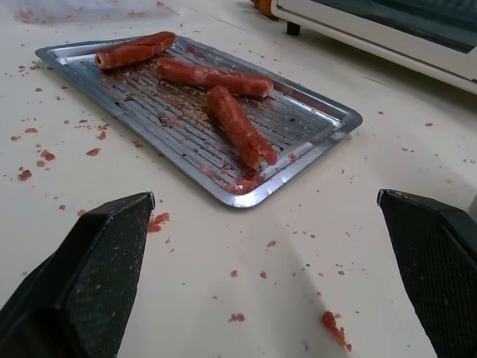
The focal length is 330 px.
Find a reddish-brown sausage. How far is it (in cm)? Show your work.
Location: (140, 49)
Edges: (133, 40), (139, 60)
Size in the image = √((139 - 133)² + (60 - 40)²) = 21 px
Physical size ≈ 1.7 cm
Depth = focal length · physical size / size in the image = 330 · 1.7 / 21 = 26.7 cm
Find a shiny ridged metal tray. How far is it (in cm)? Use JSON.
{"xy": [303, 122], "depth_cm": 25.7}
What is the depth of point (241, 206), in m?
0.171
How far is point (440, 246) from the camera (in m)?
0.072
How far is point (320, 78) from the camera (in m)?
0.360
